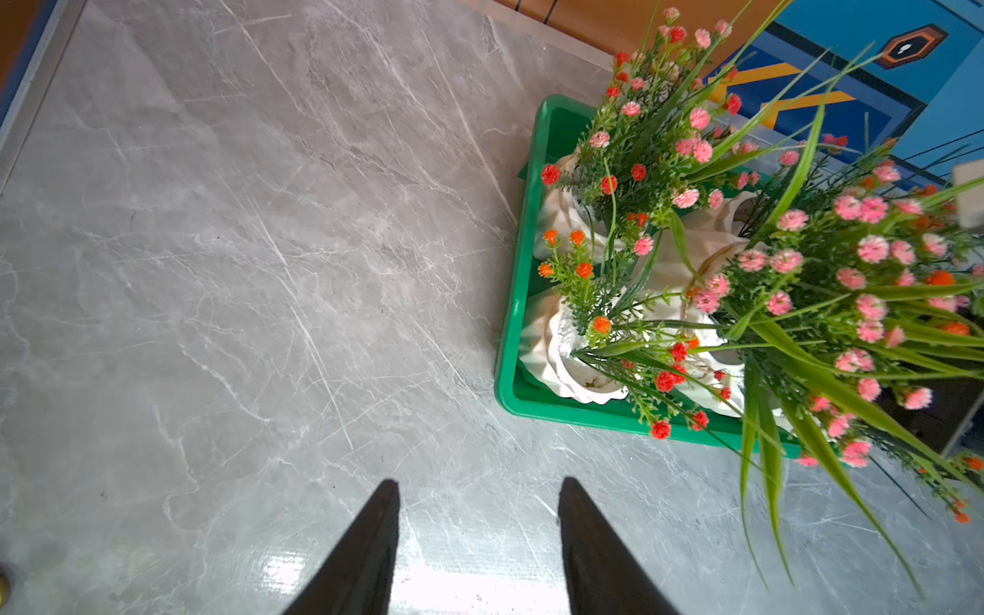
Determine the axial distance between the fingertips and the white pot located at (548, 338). about 5.8 inches
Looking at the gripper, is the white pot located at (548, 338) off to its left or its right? right
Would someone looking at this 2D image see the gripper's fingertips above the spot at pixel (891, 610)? yes
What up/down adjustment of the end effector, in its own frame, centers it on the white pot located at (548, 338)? 1.8 inches down
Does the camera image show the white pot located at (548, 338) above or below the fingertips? above
